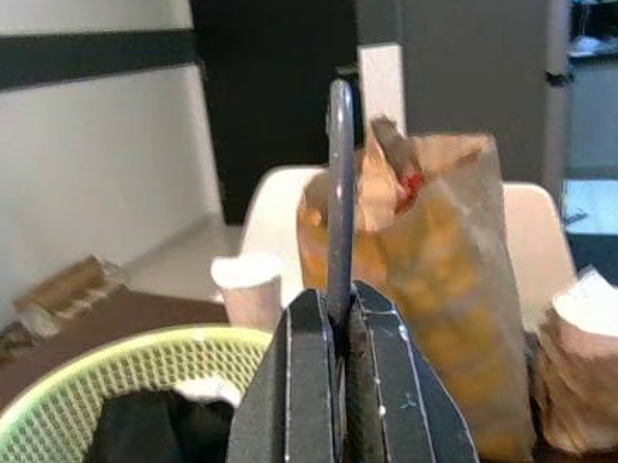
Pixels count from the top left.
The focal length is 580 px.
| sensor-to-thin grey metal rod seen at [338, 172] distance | 10.4 cm |
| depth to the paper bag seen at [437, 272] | 45.6 cm |
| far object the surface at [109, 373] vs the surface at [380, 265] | the surface at [109, 373] |
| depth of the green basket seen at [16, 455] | 50.6 cm |
